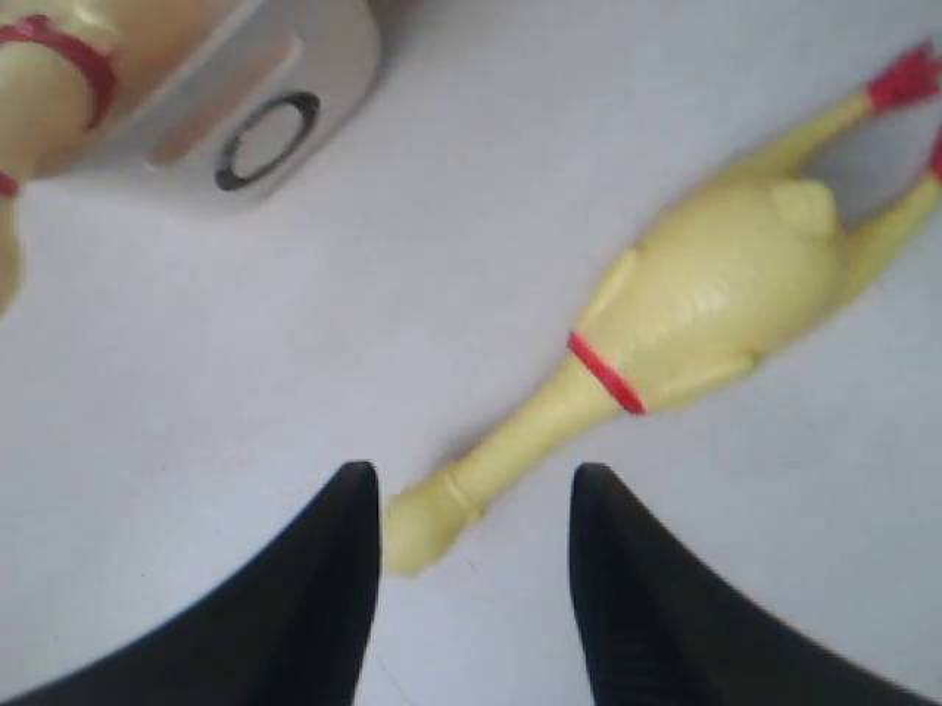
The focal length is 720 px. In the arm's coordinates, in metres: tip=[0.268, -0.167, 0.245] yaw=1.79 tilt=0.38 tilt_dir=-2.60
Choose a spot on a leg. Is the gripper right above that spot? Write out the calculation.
Leg: at (910, 81)
Spot straight below the gripper: (534, 381)
Gap right in the picture: about 0.177 m
Gap up in the picture: about 0.145 m
Picture right, in the arm's axes = (cos(yaw), sin(yaw)) = (cos(1.79), sin(1.79)) = (-0.217, 0.976)
Picture up, in the arm's axes = (-sin(yaw), cos(yaw)) = (-0.976, -0.217)
Move = gap right * picture right + gap up * picture up = 0.177 * (-0.217, 0.976) + 0.145 * (-0.976, -0.217) = (-0.180, 0.141) m
New position = tip + move = (0.268, -0.167) + (-0.180, 0.141) = (0.088, -0.026) m
Distance to move = sqrt((-0.180)^2 + 0.141^2) = 0.229 m
Lined up (within 0.02 m)? 0.229 >= 0.02, so no
